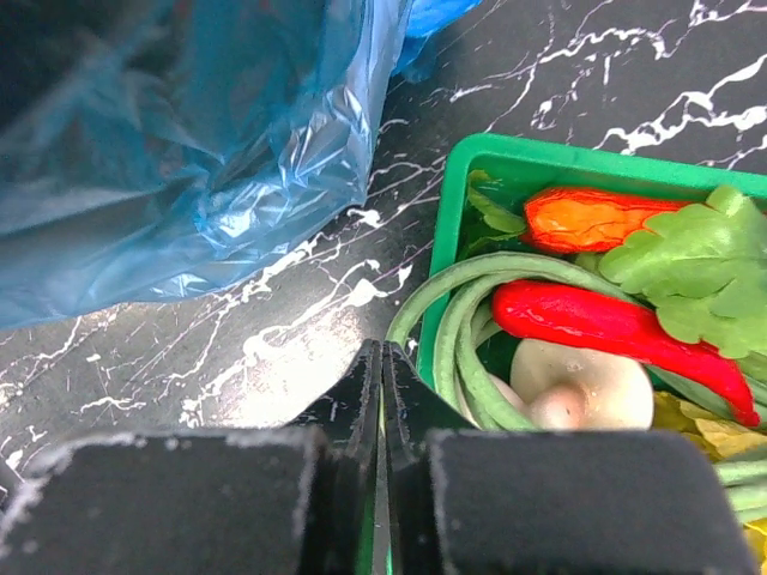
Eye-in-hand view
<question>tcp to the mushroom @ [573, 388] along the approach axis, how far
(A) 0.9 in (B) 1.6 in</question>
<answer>(B) 1.6 in</answer>
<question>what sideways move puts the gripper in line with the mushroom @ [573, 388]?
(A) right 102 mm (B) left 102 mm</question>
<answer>(A) right 102 mm</answer>
